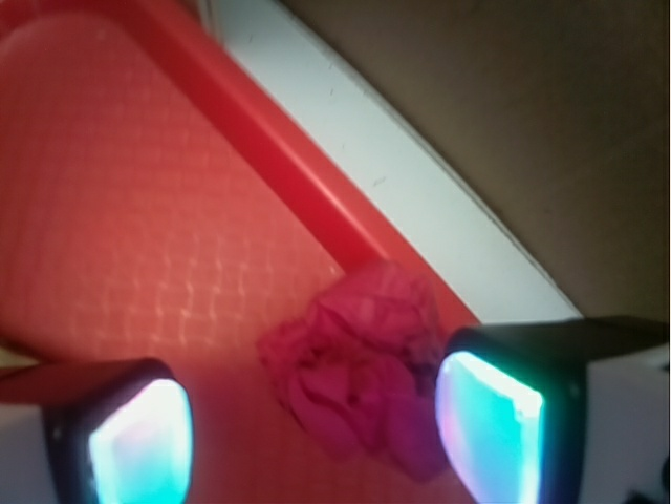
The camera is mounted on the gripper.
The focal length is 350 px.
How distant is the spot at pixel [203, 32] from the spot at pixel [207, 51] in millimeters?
9 millimetres.
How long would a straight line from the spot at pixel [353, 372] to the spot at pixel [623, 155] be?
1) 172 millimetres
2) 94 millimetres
2) 94 millimetres
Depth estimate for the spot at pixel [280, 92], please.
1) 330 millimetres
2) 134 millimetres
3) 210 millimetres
2) 134 millimetres
